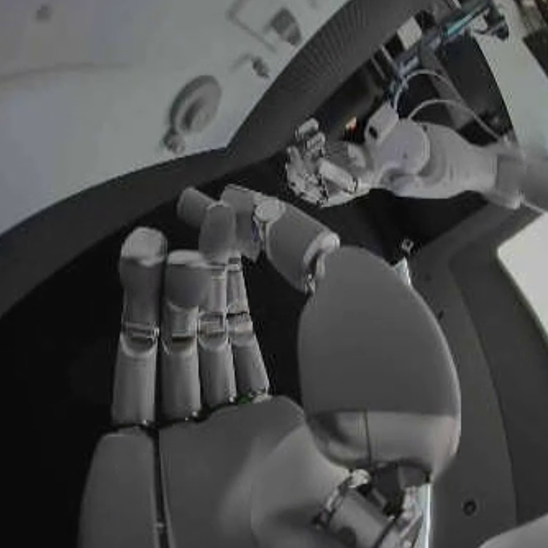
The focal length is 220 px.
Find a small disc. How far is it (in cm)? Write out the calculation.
Pixel: (191, 107)
Edge pixels: (173, 129), (219, 84)
Span in the image = sqrt((219 - 173)^2 + (129 - 84)^2) = 64 px
Real span ≈ 6.0 cm
Depth = focal length * real span / span in the image = 220 * 6.0 / 64 = 20.6 cm
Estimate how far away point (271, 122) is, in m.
0.469
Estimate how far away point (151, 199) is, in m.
0.306
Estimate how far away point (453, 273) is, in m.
1.893
